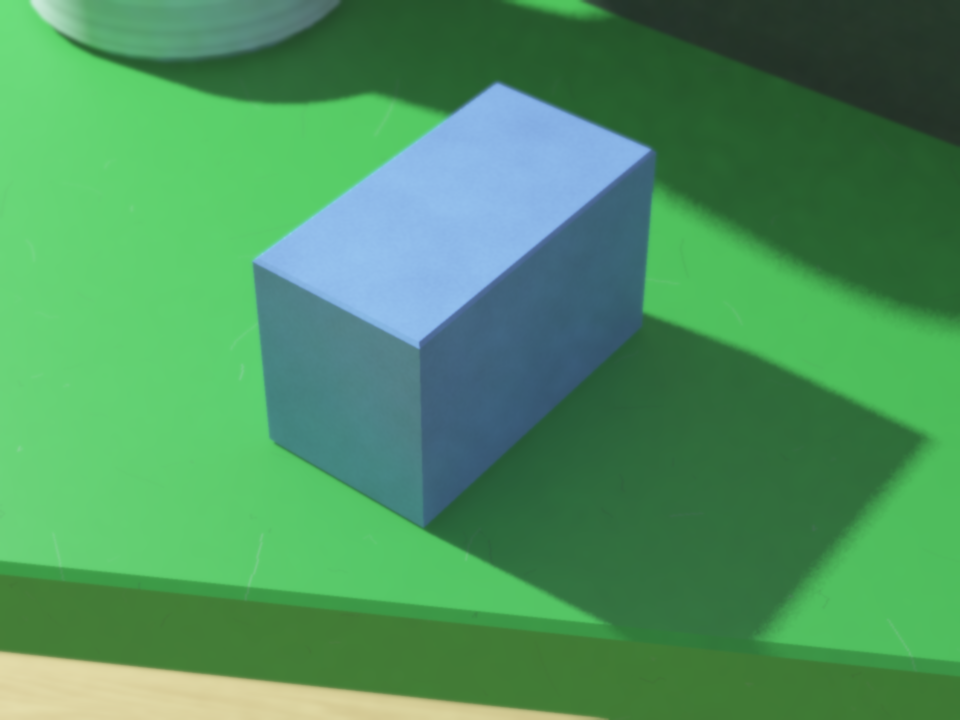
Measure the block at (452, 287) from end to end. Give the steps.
Actual size ≈ 10.0 cm
Opposite edges: (282, 445), (617, 136)
Size in pixels = sqrt((617 - 282)^2 + (445 - 136)^2) = 456 px
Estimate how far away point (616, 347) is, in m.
0.437
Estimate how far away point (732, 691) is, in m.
0.382
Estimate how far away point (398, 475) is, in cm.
39.0
